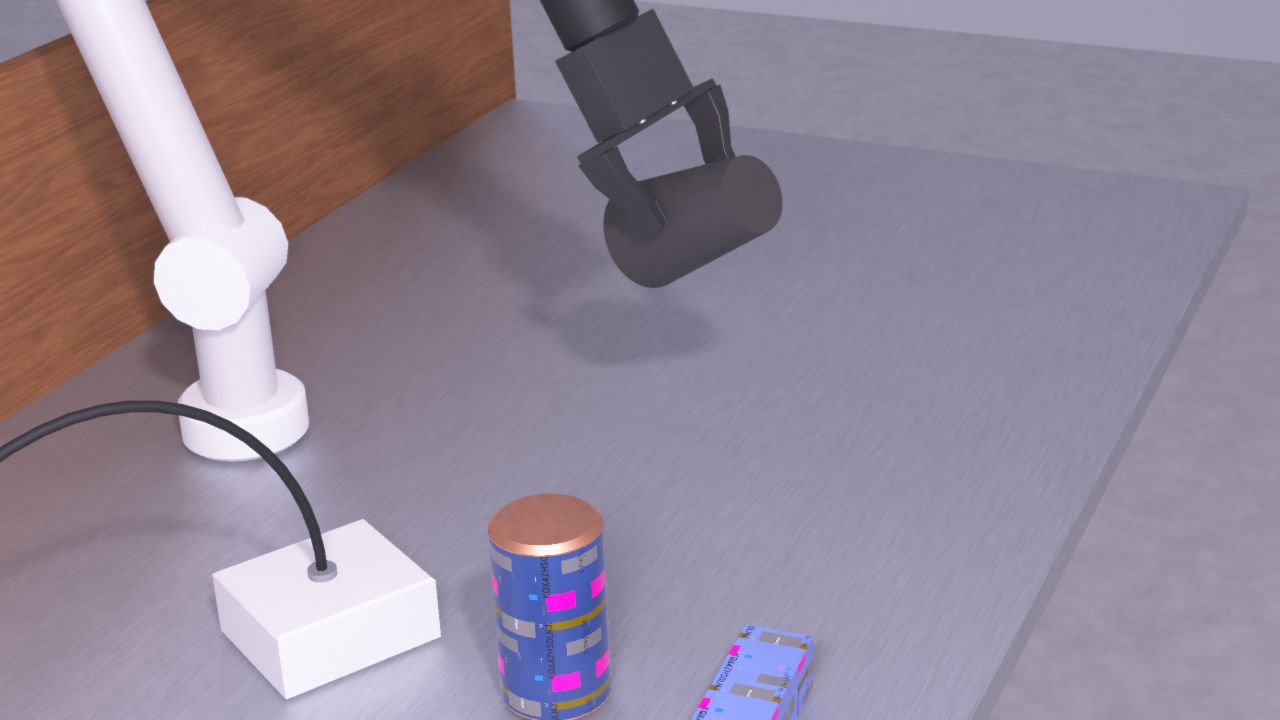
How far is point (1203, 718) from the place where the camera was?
264.0 cm

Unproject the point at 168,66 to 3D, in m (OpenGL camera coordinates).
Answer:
(-0.328, 0.204, -1.366)

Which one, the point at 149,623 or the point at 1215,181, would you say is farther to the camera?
the point at 1215,181

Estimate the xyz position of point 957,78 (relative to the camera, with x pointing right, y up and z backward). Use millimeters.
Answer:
(825, 732, -5102)

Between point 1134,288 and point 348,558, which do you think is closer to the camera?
point 348,558

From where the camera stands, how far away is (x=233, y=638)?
48.50 inches

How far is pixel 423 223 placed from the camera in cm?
186.0

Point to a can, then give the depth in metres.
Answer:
(550, 606), 1.111 metres

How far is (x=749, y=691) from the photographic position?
1.111 meters

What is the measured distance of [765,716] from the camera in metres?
1.090

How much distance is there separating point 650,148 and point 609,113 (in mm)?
731

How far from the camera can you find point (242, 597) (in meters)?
1.202

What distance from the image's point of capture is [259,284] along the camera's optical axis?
1410mm

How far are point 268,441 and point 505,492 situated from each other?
189mm

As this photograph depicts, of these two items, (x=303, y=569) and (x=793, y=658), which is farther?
(x=303, y=569)

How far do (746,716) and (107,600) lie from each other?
0.456 metres

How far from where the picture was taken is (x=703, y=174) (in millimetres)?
1301

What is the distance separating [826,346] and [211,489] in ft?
1.650
